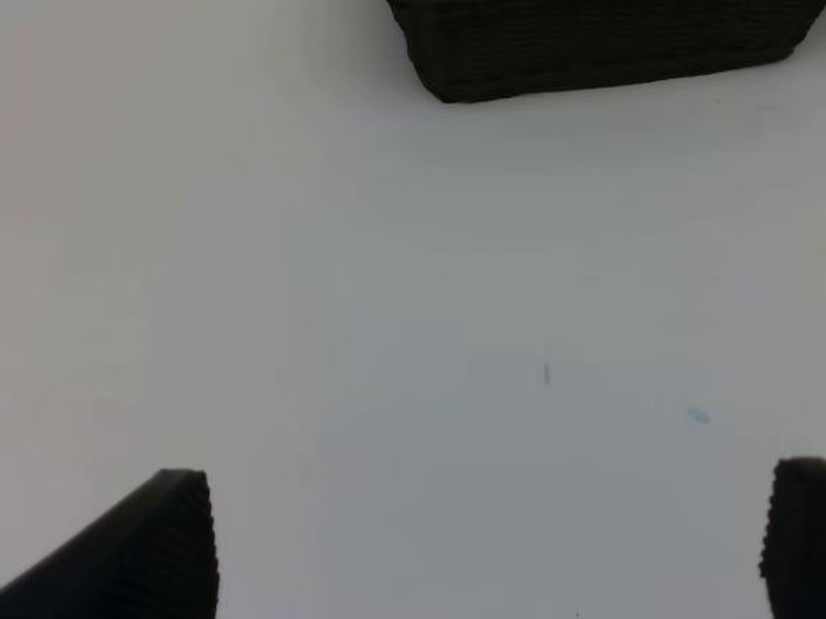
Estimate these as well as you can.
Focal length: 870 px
offset from gripper axis to the dark brown basket at column 601, row 30: 69 mm right, then 17 mm up.
the dark brown basket at column 601, row 30 forward distance from tips along the approach axis: 368 mm.
